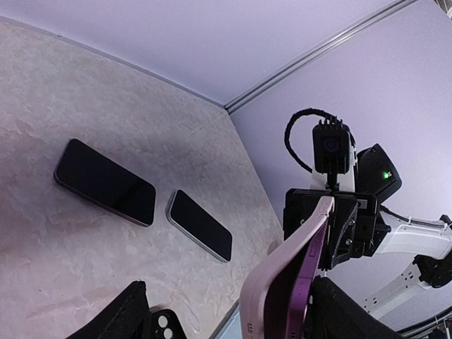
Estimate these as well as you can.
| camera range to the purple phone at 297,310 | 84 mm |
| the purple phone at 297,310 left or right of hand | Right |
